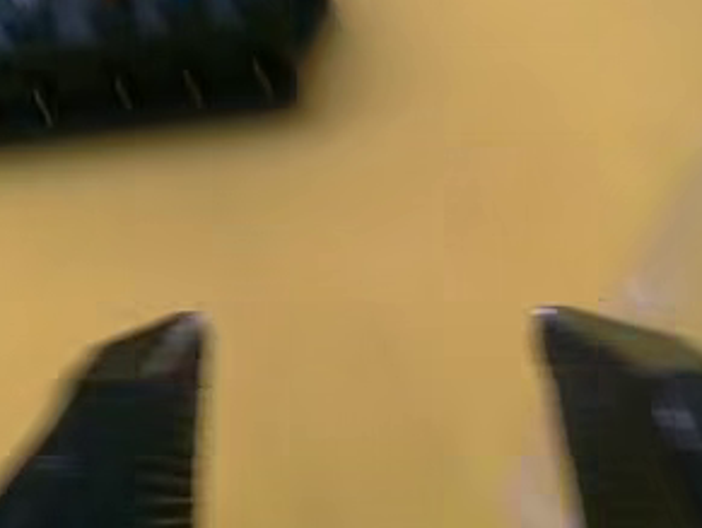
1. I need the actual distance from the point at x=148, y=396 to the point at x=577, y=401, not the on-screen one. Round it.
Looks like 4cm.
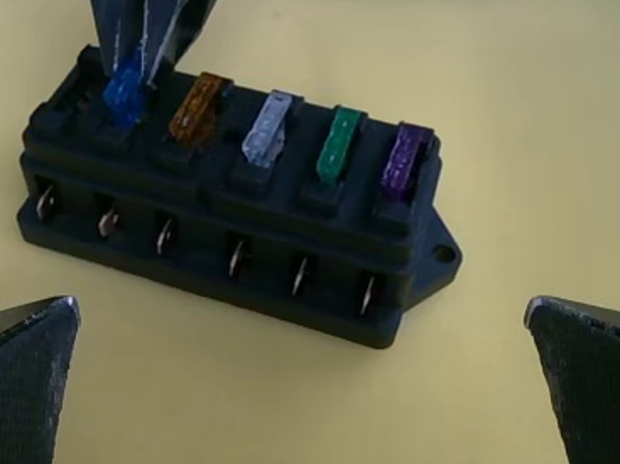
2. I need the actual distance from the point at x=176, y=164 to the point at x=220, y=275, not the on-screen one. Round it.
Looks like 3cm.
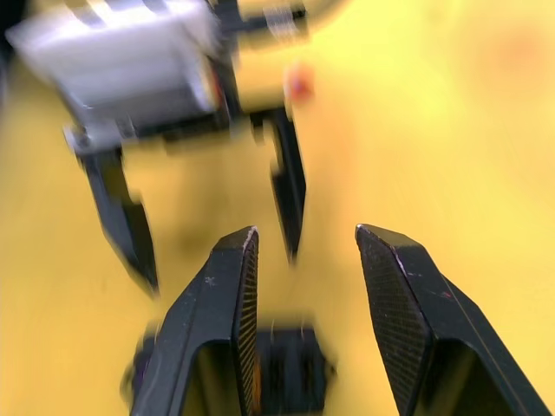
3. I need the actual distance from the point at x=223, y=299 to the point at x=460, y=352, not the on-screen one. Round it.
Looks like 4cm.
